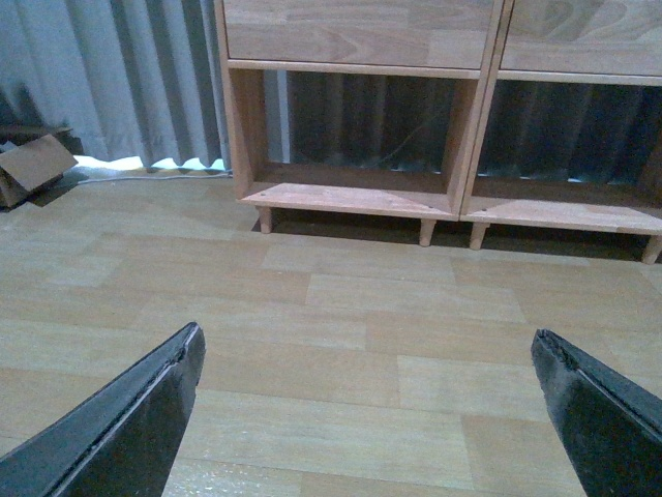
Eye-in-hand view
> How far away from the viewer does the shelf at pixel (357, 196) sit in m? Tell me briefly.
1.175 m, roughly.
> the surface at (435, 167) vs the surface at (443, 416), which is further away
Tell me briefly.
The surface at (435, 167) is deeper.
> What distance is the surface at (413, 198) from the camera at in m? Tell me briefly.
Roughly 1.175 m.
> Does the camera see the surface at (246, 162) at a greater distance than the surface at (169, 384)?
Yes.
